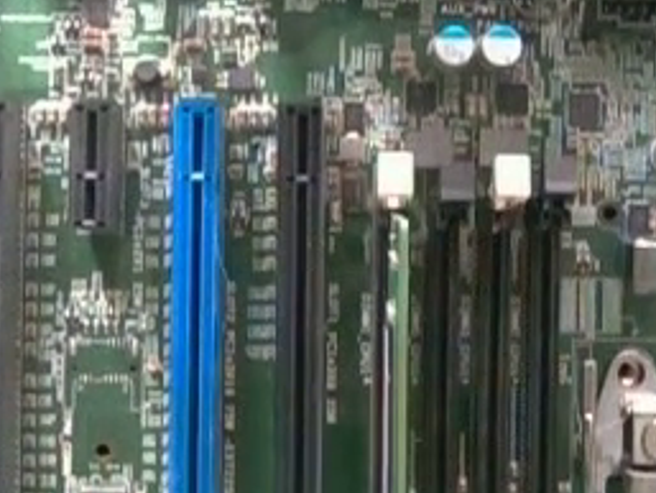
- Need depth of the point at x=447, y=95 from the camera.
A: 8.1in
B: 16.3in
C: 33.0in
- A
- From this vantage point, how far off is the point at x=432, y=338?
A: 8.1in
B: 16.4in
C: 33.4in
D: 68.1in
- A
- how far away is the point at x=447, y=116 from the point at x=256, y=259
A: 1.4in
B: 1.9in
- B
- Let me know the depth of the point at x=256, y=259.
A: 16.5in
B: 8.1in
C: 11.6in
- B
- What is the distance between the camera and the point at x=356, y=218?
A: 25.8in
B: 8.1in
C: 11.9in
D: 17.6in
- B
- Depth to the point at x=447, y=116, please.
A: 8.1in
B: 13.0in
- A
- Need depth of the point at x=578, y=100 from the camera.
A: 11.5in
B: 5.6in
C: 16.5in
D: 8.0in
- D
